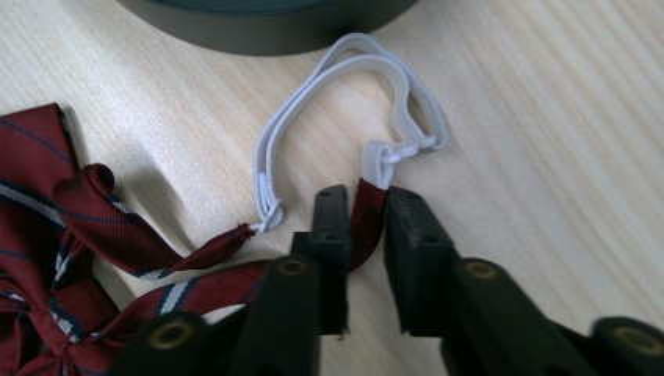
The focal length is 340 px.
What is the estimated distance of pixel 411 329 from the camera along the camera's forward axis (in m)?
0.075

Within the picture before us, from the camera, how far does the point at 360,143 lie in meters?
0.113

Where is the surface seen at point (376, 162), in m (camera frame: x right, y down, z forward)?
(0.012, -0.007, 0.092)

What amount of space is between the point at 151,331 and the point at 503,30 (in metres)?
0.129

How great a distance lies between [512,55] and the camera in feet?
0.372

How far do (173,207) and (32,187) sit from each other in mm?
44

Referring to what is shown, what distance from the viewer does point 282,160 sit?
0.113 metres

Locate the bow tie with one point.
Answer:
(69, 259)

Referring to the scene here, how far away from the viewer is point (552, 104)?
0.114 meters

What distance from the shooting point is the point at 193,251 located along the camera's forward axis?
0.373 ft

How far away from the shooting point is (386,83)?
0.113 m

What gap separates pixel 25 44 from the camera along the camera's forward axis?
0.361 ft

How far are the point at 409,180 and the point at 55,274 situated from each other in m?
0.113

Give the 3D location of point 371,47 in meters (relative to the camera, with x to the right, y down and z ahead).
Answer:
(0.013, -0.045, 0.108)

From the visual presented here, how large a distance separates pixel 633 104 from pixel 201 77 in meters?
0.145
